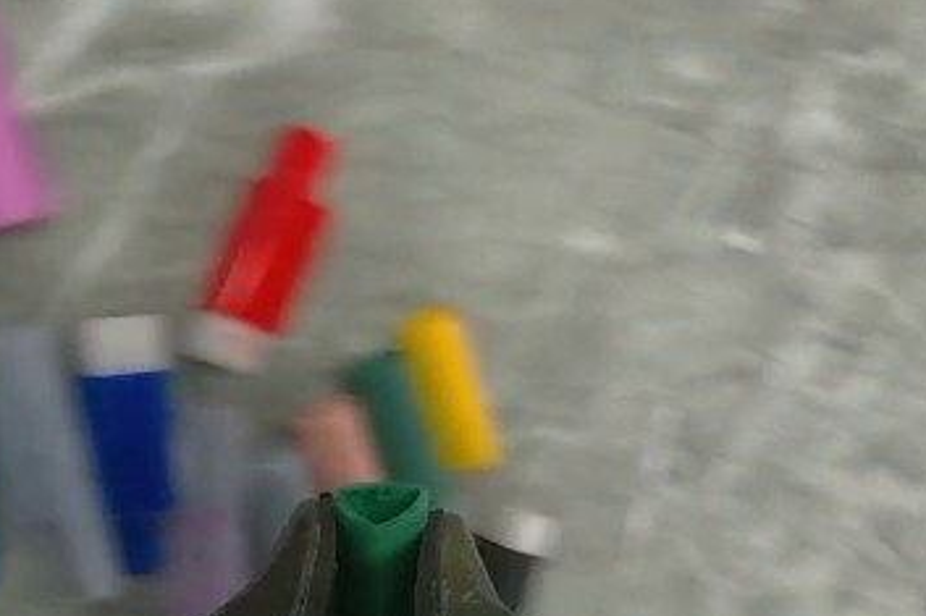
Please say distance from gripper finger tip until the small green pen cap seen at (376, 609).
0.018 meters
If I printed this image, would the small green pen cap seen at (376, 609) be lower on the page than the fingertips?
yes
